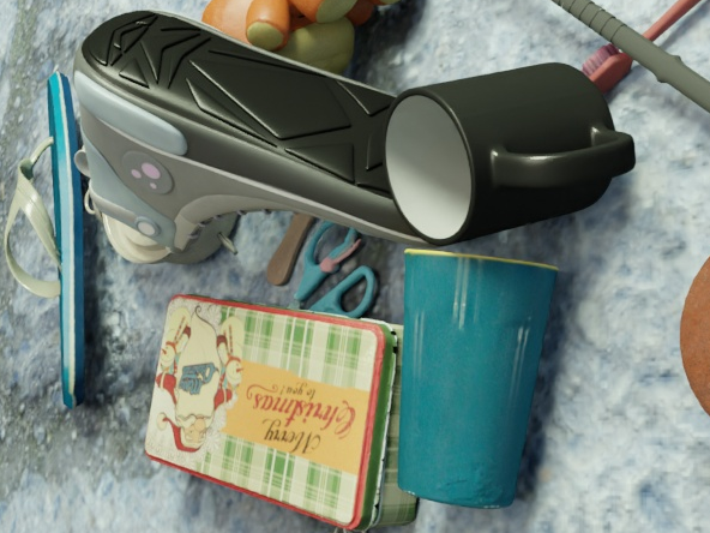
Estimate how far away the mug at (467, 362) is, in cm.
56.0
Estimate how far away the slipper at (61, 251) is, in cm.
89.4
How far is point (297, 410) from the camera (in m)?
0.645
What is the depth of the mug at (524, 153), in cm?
53.5
